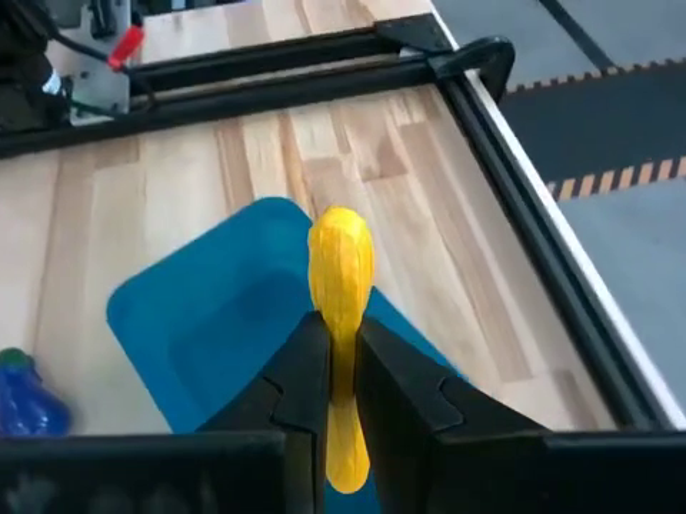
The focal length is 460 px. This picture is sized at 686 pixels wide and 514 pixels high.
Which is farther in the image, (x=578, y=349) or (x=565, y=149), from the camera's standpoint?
(x=565, y=149)

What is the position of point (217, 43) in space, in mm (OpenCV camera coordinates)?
(-130, -222, 473)

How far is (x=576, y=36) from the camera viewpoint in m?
1.922

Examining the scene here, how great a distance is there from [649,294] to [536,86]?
814 mm

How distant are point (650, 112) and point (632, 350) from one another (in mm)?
1664

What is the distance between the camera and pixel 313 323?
0.323ft

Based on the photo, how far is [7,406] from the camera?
0.825ft

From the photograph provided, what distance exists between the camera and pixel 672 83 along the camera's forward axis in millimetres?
1702

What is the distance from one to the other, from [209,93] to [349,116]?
0.418 feet

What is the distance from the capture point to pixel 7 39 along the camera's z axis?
308mm

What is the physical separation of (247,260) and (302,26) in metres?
0.304

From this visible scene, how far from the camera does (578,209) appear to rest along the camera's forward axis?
4.757ft

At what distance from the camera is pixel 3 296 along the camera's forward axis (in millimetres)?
320

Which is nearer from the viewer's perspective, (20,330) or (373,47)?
(20,330)

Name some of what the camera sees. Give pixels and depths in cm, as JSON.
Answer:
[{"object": "black frame rail", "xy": [279, 64], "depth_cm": 43.7}]

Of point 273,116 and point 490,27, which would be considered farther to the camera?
point 490,27

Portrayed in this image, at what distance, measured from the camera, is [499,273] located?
33.8 cm

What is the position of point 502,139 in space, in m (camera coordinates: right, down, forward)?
(0.126, -0.094, 0.382)
